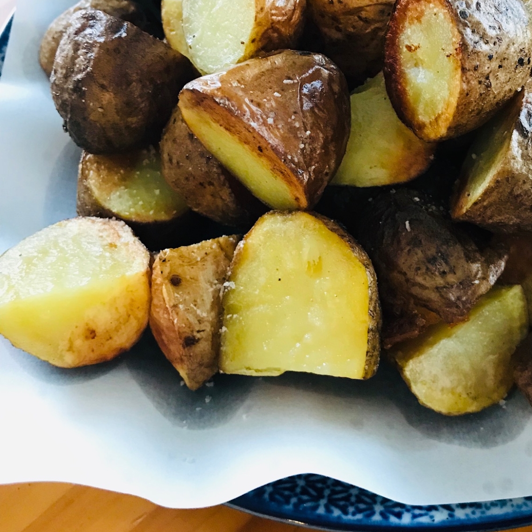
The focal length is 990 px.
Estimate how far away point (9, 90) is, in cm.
32.1
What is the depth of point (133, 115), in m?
0.276
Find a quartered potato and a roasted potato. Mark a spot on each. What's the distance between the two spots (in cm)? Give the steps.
Quartered potato: at (300, 300), depth ≈ 25.2 cm
Roasted potato: at (455, 50), depth ≈ 23.5 cm
Offset in the image plane ≈ 7.2 cm
Depth offset = 25.2 − 23.5 = 1.7 cm
Straight-line distance = √(offset in the image plane² + depth offset²) = √(7.2² + 1.7²) = 7.4 cm
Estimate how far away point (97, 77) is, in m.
0.271
